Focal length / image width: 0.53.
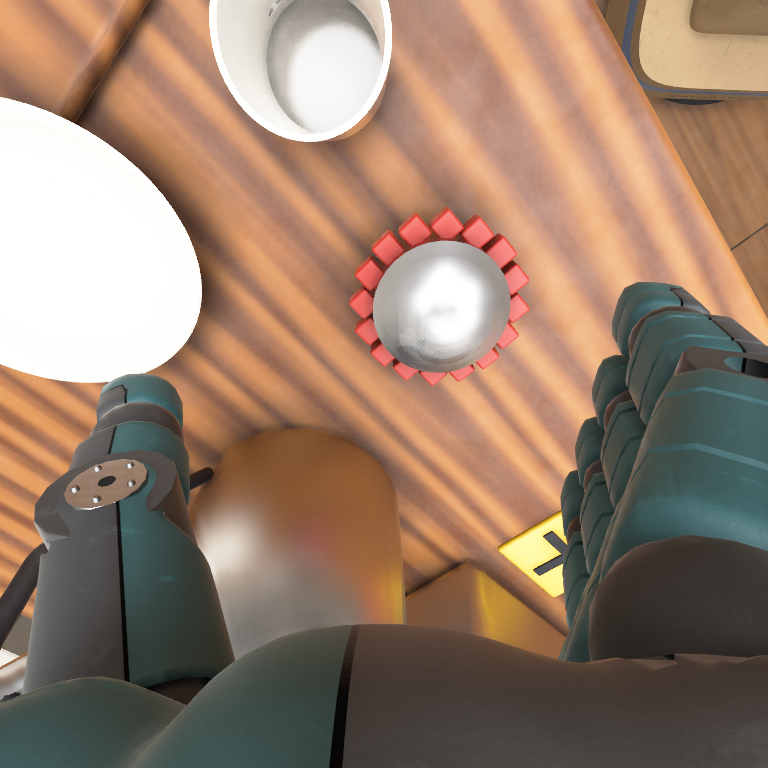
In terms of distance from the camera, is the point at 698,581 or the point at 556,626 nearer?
the point at 698,581

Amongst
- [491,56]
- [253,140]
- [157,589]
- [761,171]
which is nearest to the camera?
[157,589]

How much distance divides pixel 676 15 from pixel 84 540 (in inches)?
46.63

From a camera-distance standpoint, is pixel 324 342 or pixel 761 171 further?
pixel 761 171

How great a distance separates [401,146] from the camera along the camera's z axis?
28.3 centimetres

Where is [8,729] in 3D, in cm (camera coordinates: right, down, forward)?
(-3.5, 3.2, 4.0)

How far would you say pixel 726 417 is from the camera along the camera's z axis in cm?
6.7

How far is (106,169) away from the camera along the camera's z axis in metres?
0.267

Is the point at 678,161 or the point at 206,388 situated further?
the point at 206,388

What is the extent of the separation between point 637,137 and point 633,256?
0.258 ft

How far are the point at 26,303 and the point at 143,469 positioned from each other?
0.960 feet

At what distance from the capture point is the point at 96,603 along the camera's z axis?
0.079 meters

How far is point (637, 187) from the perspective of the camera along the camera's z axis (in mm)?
294

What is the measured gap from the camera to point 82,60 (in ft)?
0.814

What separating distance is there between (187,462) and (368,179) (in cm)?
23.2

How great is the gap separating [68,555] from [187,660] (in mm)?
38

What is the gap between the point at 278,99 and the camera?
266 mm

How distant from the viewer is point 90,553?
0.089m

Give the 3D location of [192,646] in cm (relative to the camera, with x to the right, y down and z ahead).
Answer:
(-3.5, 4.7, 7.7)

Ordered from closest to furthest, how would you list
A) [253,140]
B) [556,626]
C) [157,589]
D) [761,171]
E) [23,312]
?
1. [157,589]
2. [253,140]
3. [23,312]
4. [556,626]
5. [761,171]

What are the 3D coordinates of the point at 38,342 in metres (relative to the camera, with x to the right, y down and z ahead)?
(-0.256, -0.031, 0.316)

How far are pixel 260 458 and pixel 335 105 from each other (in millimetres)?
258

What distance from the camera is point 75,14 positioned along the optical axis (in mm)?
238
